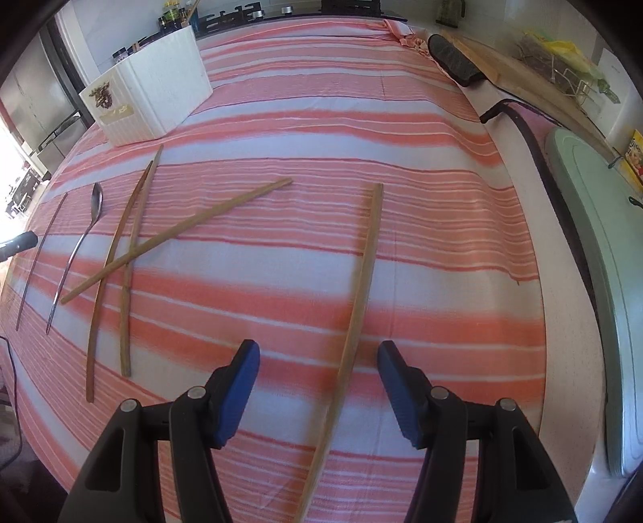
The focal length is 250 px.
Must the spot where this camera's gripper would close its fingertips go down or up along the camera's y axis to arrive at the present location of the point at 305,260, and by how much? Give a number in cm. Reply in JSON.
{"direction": "up", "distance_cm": 4.7}

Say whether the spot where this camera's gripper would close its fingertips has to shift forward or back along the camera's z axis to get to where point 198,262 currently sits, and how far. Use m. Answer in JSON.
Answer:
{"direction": "forward", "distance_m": 0.019}

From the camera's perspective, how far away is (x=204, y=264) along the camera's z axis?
147 mm

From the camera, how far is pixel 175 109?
8.38 inches

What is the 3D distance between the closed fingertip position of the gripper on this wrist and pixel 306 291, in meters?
0.031

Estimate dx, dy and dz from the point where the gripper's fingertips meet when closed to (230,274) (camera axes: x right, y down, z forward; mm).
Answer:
(-53, -38, 14)

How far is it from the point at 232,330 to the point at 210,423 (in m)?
0.069

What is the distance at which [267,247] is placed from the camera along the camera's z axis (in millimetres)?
148

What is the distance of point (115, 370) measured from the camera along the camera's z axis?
4.77 inches

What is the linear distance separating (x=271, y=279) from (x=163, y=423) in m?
0.096

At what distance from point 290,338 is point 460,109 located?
0.977ft

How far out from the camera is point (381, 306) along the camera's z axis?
0.420ft

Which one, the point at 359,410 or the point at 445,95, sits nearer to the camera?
the point at 359,410

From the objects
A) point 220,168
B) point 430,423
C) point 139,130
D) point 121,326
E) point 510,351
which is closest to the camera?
point 430,423

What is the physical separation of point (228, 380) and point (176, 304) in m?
0.081

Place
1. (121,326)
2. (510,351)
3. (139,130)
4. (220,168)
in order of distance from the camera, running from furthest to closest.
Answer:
(139,130), (220,168), (121,326), (510,351)

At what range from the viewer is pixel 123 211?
0.178 metres

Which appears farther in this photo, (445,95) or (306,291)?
(445,95)

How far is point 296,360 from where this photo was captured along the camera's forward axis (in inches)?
4.78

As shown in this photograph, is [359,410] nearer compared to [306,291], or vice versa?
[359,410]

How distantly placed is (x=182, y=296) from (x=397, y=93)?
286 millimetres

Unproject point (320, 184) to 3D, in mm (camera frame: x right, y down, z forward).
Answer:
(2, -65, 164)

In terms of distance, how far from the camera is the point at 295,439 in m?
0.105

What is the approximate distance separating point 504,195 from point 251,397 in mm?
225

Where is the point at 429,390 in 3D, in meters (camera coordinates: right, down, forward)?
(0.040, 0.040, 0.074)

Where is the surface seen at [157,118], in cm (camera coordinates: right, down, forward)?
(-18.8, -18.7, 19.9)

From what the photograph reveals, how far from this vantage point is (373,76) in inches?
9.20
